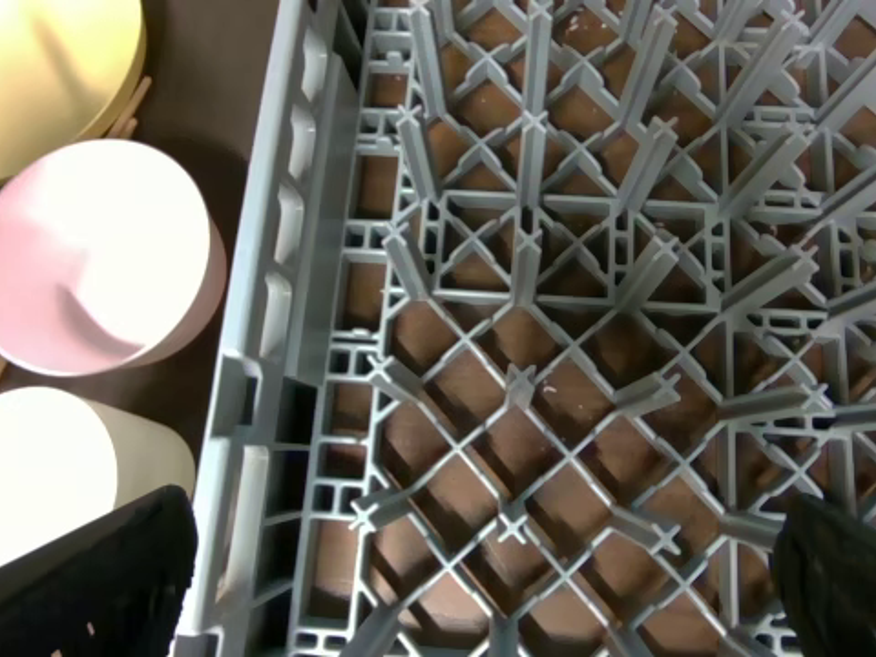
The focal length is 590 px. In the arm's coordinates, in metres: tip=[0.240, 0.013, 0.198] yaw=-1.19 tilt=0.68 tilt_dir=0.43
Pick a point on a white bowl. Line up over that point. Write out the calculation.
White bowl: pixel (93, 256)
Spot straight below the gripper: (499, 501)
Gap right in the picture ~ -0.220 m
Gap up in the picture ~ 0.127 m
Picture right, in the arm's axes = (cos(yaw), sin(yaw)) = (cos(-1.19), sin(-1.19)) = (0.372, -0.928)
Picture up, in the arm's axes = (-sin(yaw), cos(yaw)) = (0.928, 0.372)
Move = gap right * picture right + gap up * picture up = -0.220 * (0.372, -0.928) + 0.127 * (0.928, 0.372) = (0.036, 0.251) m
Target = tip + move = (0.240, 0.013) + (0.036, 0.251) = (0.276, 0.264) m
Length of the move = sqrt(0.036**2 + 0.251**2) = 0.254 m
Lined up before the move (within 0.02 m)? 0.254 >= 0.02, so no
